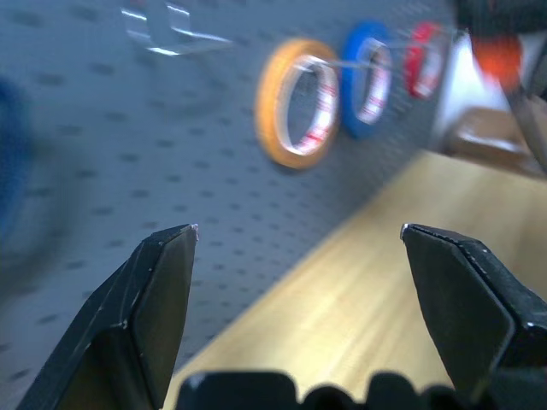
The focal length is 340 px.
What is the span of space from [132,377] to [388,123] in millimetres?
461

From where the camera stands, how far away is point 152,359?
2.69 inches

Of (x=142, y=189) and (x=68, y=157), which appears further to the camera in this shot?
(x=142, y=189)

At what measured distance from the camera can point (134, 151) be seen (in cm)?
19.5

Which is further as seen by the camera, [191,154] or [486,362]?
[191,154]

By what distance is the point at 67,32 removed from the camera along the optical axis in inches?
6.02

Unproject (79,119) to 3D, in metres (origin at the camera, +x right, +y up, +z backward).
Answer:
(-0.097, 0.044, -0.167)

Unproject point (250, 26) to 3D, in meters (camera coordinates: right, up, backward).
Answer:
(-0.016, 0.124, -0.230)

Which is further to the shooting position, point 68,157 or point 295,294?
point 295,294

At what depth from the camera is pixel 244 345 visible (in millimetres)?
306

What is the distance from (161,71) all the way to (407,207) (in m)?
0.397

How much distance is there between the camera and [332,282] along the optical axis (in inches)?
14.47

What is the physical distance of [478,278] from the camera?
7.1cm

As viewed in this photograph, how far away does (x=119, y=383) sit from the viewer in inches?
2.47

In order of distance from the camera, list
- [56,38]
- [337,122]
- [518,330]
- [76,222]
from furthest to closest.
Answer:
[337,122] > [76,222] > [56,38] > [518,330]

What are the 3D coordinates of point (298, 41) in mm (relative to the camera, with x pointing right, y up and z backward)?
(20, 133, -270)

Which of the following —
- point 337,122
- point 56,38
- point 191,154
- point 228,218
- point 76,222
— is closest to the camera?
point 56,38

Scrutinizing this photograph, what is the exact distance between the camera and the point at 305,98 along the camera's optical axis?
11.73 inches

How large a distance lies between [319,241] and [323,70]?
0.197 metres

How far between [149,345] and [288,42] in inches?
9.95

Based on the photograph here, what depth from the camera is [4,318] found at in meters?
0.173

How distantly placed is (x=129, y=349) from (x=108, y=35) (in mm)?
162
